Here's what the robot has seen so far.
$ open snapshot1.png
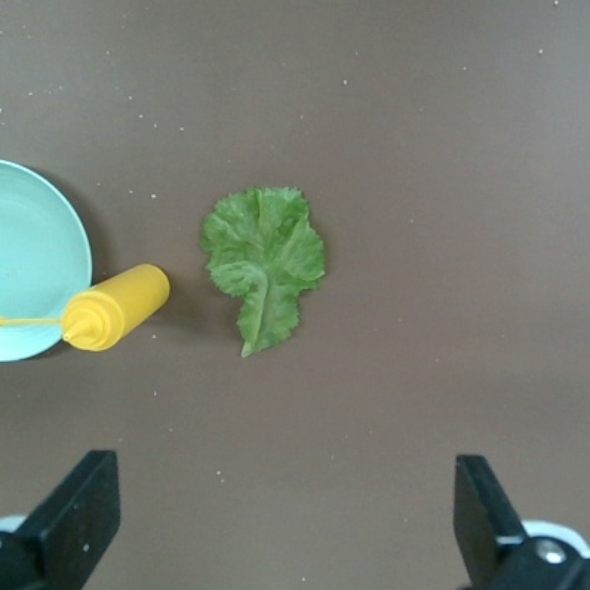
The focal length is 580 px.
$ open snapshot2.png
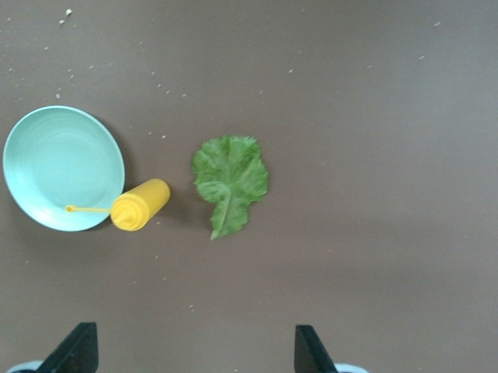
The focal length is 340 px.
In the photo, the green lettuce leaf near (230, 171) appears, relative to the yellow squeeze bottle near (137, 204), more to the right.
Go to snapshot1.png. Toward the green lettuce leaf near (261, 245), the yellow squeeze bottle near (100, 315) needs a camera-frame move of 4 inches right, 2 inches up and 5 inches forward.
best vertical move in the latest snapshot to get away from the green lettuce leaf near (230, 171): down
